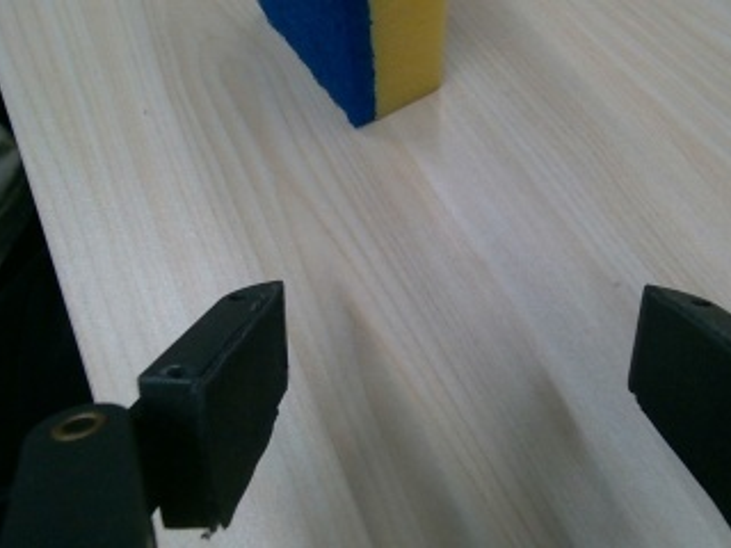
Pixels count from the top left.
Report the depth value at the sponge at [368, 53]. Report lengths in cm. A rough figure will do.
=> 14 centimetres.
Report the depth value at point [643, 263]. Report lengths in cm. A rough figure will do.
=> 13 centimetres.
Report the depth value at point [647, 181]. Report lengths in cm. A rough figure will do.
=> 14 centimetres.
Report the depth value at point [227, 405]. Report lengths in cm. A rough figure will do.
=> 7 centimetres.
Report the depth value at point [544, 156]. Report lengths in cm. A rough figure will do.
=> 15 centimetres.
